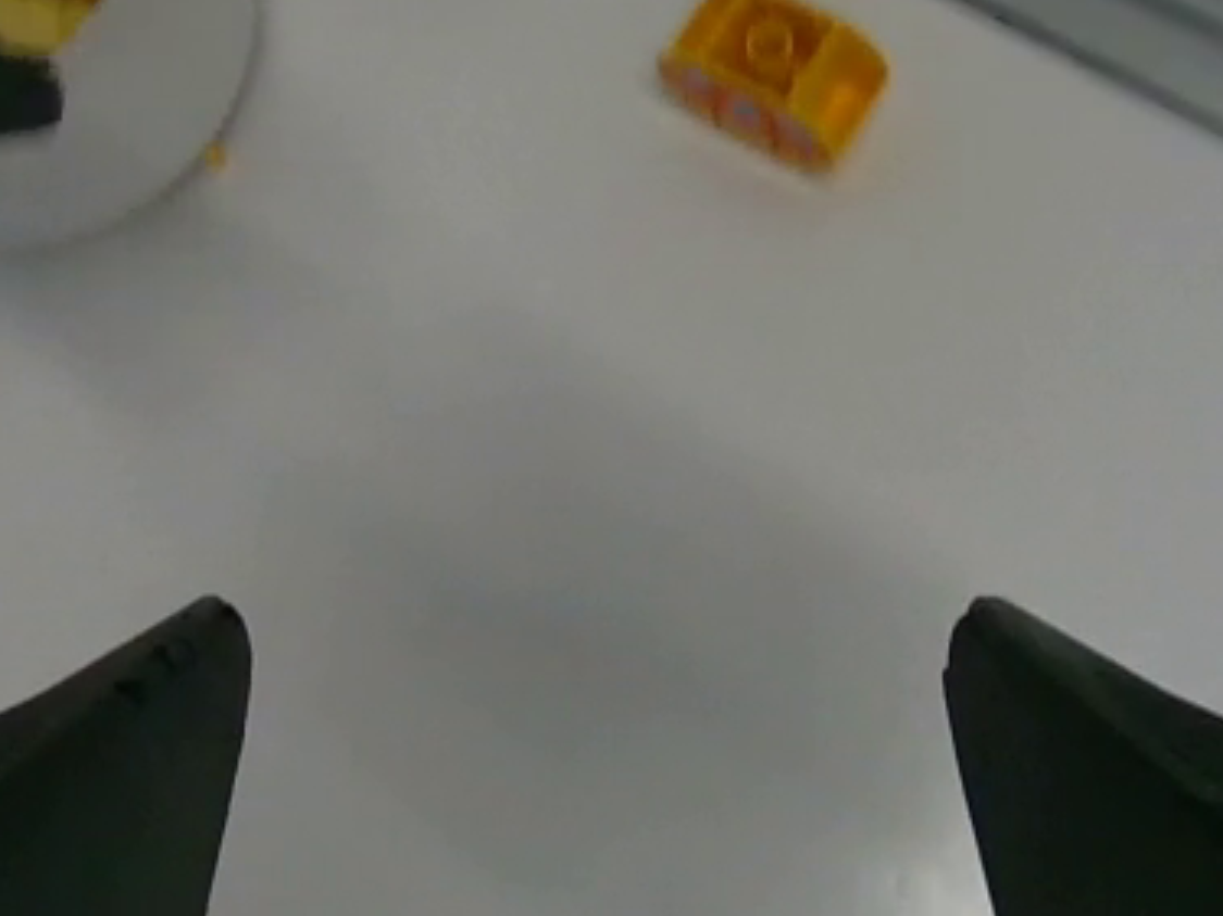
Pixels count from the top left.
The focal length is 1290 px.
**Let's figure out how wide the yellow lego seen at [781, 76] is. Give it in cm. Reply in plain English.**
The yellow lego seen at [781, 76] has a width of 4.3 cm.

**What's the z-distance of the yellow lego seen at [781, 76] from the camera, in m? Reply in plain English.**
Measured from the camera, the yellow lego seen at [781, 76] is 0.366 m away.

